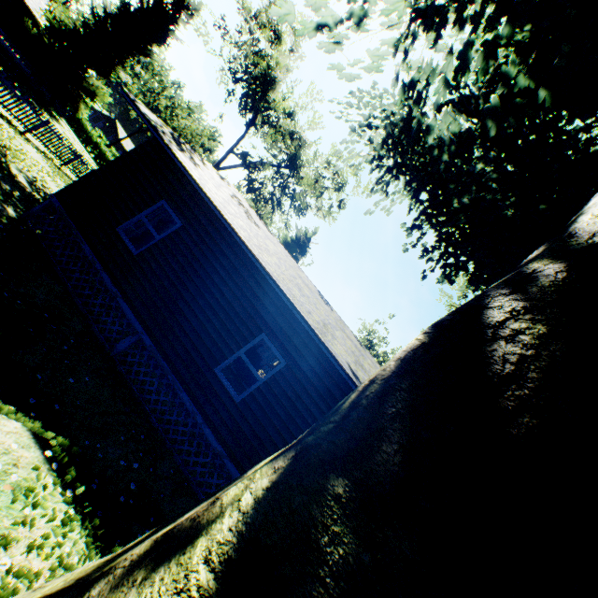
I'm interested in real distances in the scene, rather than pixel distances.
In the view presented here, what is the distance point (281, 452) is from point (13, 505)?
3146 mm

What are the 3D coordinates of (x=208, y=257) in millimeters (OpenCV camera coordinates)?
(-2568, -1184, 8516)

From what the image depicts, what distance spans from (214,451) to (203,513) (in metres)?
6.67

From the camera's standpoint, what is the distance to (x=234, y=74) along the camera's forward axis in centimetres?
2270

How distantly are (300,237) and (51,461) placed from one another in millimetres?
33115

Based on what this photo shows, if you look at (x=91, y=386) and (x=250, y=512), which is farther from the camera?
(x=91, y=386)

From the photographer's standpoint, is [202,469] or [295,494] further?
[202,469]

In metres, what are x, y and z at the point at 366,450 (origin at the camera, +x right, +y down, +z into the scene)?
(0.30, 0.68, 1.34)

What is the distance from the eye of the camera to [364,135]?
32.1ft

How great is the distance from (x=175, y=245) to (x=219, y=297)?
6.70 feet

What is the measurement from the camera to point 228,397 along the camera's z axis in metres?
7.62

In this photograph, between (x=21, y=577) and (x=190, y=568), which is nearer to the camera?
(x=190, y=568)

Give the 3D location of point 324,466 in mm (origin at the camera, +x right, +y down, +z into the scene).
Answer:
(116, 755, 1346)

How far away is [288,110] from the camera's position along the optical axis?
80.5 ft

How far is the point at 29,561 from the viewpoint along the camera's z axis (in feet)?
9.21

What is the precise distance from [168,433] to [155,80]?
6928 cm

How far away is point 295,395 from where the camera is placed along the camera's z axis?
769 centimetres

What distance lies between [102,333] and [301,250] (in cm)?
2798

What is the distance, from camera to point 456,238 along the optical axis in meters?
9.53

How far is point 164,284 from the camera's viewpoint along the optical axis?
27.2 feet

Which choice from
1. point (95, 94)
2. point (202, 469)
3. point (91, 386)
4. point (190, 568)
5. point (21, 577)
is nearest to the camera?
point (190, 568)

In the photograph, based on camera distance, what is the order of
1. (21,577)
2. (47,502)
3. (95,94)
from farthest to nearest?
1. (95,94)
2. (47,502)
3. (21,577)

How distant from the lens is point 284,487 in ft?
4.33
